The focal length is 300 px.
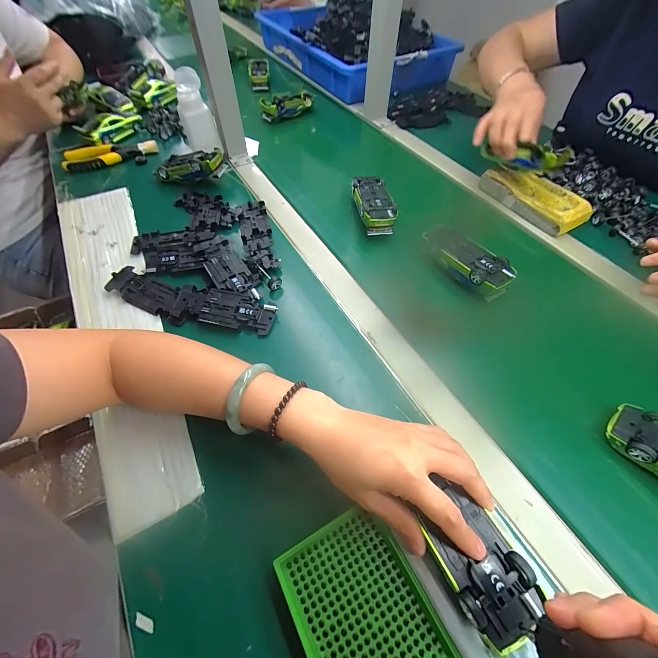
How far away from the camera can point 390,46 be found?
23.06 inches

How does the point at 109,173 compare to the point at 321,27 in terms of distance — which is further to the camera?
the point at 321,27

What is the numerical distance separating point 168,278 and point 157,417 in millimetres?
204

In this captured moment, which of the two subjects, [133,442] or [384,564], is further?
[133,442]

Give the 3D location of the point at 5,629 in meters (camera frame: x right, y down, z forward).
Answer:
(-0.146, 0.136, 0.136)

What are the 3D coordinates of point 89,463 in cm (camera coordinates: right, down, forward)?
(-41.3, 23.2, 51.7)

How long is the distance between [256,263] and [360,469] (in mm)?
306

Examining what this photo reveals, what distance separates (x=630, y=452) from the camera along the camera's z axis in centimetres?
28.8

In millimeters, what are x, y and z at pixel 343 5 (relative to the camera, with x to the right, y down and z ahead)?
(36, -785, 729)

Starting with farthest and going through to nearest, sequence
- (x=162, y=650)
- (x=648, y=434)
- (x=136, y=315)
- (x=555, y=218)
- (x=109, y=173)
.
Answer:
1. (x=109, y=173)
2. (x=555, y=218)
3. (x=136, y=315)
4. (x=648, y=434)
5. (x=162, y=650)

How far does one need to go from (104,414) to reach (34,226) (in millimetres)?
669

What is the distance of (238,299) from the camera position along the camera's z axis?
0.381 metres

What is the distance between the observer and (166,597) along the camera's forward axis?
237 mm

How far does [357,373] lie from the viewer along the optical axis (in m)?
0.345

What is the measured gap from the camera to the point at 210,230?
44.8 cm

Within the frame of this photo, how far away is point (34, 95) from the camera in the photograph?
0.555 m

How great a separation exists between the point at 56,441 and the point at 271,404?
0.496 metres

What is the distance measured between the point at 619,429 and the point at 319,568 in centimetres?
31.6

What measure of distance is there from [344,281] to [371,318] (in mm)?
69

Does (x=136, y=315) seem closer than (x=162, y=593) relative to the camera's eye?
No

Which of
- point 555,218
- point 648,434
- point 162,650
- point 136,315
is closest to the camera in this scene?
point 162,650

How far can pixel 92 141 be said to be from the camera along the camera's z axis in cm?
61.4

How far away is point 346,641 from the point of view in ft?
0.706
